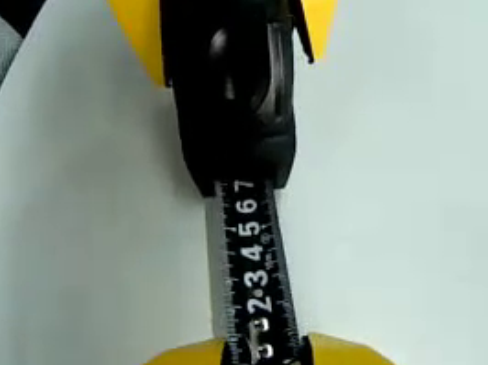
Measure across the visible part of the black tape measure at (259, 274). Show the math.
Actual span ≈ 2.2 cm
Edge pixels: (222, 280), (287, 270)
Span in the image = √((287 − 222)² + (280 − 270)²) = 66 px
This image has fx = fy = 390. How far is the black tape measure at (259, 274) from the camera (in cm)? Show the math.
Distance = focal length × actual span ÷ span in the image = 390 × 2.2 ÷ 66 = 13.0 cm
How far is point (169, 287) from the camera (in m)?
0.143
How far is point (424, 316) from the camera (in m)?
0.133
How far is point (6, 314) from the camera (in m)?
0.131
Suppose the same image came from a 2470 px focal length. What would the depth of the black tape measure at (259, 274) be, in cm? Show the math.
Distance = focal length × actual span ÷ span in the image = 2470 × 2.2 ÷ 66 = 82.3 cm
